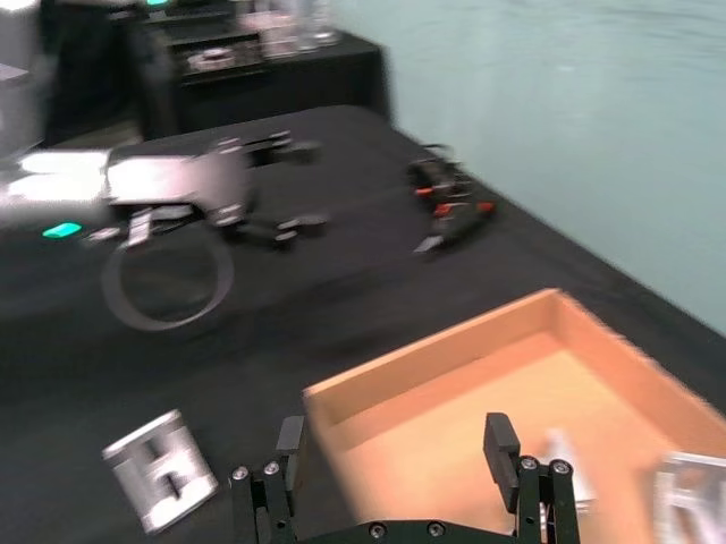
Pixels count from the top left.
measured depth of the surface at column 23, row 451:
28.7 cm
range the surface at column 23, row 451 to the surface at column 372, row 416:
22.8 cm
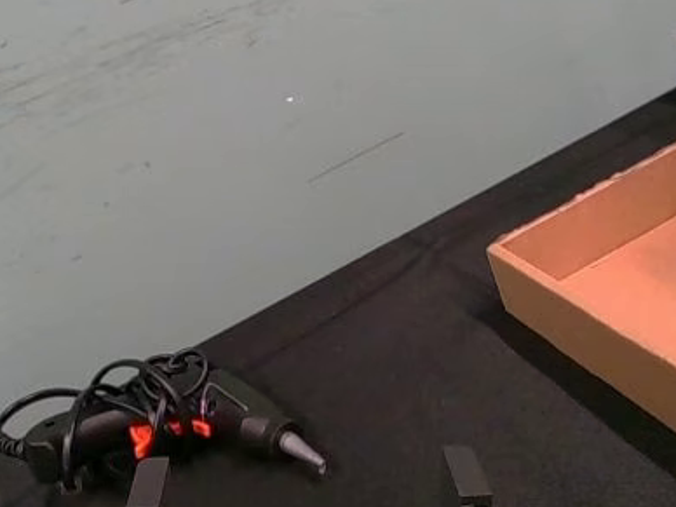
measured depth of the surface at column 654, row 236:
37.5 cm
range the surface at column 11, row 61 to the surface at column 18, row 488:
38.1 cm
